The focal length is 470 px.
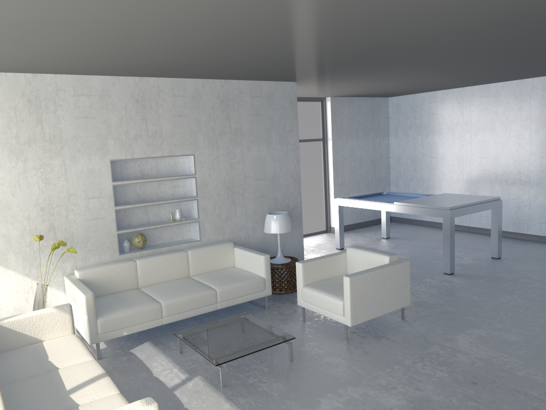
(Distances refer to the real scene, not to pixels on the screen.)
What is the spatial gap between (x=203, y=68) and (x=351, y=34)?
1.68m

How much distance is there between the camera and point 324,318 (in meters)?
4.71

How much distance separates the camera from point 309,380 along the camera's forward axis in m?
3.52

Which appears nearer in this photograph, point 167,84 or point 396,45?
point 396,45

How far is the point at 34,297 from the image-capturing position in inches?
176

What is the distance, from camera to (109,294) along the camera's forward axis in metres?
4.60

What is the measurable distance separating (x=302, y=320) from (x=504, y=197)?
477 centimetres

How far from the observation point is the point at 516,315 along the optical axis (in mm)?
4520

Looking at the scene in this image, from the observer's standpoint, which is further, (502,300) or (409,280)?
(502,300)

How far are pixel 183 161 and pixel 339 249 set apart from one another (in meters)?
3.18

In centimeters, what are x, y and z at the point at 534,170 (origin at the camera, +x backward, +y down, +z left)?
(-723, -53, -400)

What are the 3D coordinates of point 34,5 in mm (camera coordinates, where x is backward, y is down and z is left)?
(-2332, -982, 1174)

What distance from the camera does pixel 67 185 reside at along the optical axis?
4563mm

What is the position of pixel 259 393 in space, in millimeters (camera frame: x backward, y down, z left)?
(-3379, 1343, 97)

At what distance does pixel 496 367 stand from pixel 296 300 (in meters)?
2.24

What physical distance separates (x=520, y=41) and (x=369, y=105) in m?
5.08

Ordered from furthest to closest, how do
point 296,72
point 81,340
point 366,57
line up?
point 296,72 > point 366,57 > point 81,340

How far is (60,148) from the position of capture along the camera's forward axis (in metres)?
4.50

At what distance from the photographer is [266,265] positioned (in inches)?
196

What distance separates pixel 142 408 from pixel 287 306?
3.01 meters

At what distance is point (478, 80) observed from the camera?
7017mm

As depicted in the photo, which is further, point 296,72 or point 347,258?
point 296,72

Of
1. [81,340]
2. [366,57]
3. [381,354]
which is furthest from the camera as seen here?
[366,57]
